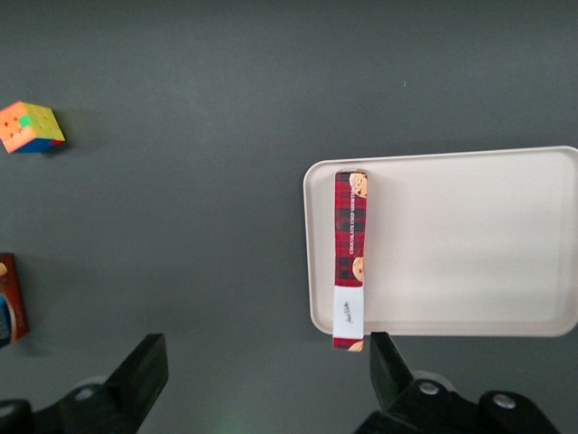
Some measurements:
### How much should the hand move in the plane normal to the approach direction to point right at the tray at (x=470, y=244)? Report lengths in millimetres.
The alignment correction needed for the tray at (x=470, y=244) in gripper coordinates is 264 mm to the right and 34 mm down.

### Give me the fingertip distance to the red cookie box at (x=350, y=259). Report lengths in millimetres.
My estimate: 283 mm.

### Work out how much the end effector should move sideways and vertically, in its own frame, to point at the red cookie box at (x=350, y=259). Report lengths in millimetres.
Move the gripper 87 mm to the right and 39 mm down.

